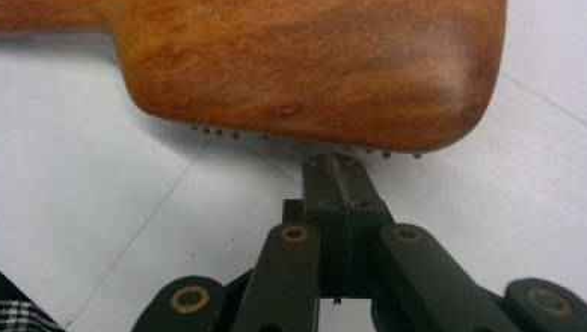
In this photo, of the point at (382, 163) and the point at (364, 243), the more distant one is the point at (382, 163).
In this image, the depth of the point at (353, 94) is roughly 3.8 inches.
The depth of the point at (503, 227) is 5.3 inches.
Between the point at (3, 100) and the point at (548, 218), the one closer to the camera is the point at (548, 218).
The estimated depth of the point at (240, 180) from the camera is 5.7 inches.
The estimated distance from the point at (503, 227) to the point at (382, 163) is 2.2 inches.
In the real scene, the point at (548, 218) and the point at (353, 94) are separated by 4.1 inches, point to point.
